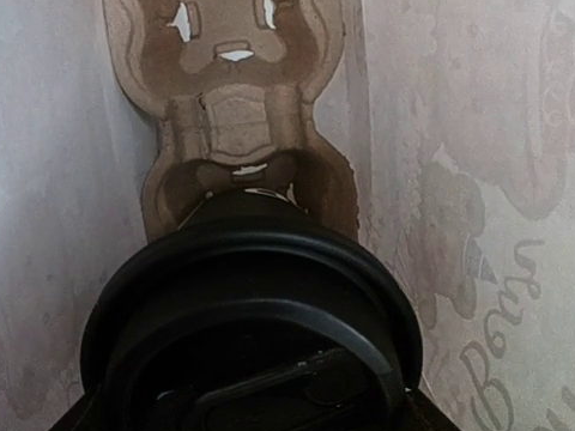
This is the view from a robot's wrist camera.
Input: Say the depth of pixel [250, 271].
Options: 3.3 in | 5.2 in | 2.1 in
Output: 3.3 in
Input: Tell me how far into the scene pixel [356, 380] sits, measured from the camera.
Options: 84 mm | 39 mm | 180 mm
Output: 84 mm
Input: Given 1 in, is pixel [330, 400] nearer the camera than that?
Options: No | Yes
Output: No
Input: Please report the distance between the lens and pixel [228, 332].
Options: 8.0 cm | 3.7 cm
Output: 8.0 cm
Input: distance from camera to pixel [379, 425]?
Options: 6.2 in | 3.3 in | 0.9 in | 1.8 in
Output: 3.3 in
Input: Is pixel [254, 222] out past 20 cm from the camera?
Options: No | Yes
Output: No
